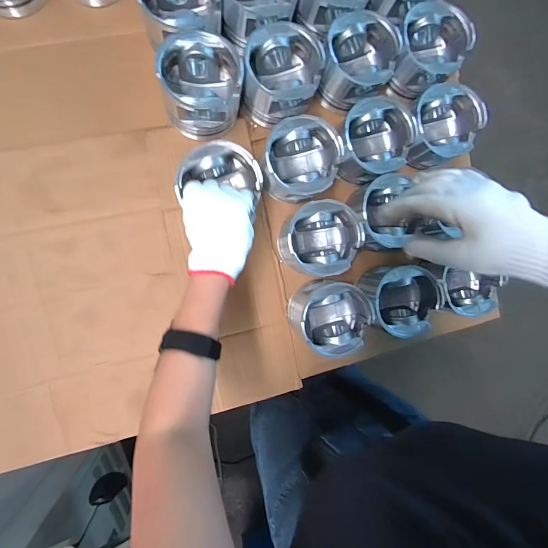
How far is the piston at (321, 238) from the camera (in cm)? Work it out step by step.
Edge pixels: (278, 238), (365, 238)
Real span ≈ 13.4 cm
Span in pixels = 365 − 278 = 87 px
Focal length ≈ 350 px
Distance from the camera = focal length × real span ÷ span in pixels = 350 × 13.4 ÷ 87 = 53.9 cm
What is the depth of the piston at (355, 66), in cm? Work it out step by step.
Edge pixels: (346, 13), (346, 111)
Real span ≈ 15.4 cm
Span in pixels = 111 − 13 = 98 px
Distance from the camera = focal length × real span ÷ span in pixels = 350 × 15.4 ÷ 98 = 55.0 cm
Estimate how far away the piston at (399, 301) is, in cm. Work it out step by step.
Edge pixels: (358, 287), (440, 287)
Real span ≈ 13.3 cm
Span in pixels = 440 − 358 = 82 px
Distance from the camera = focal length × real span ÷ span in pixels = 350 × 13.3 ÷ 82 = 56.8 cm
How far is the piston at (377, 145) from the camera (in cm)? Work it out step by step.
Edge pixels: (371, 97), (371, 180)
Real span ≈ 13.0 cm
Span in pixels = 180 − 97 = 83 px
Distance from the camera = focal length × real span ÷ span in pixels = 350 × 13.0 ÷ 83 = 54.8 cm
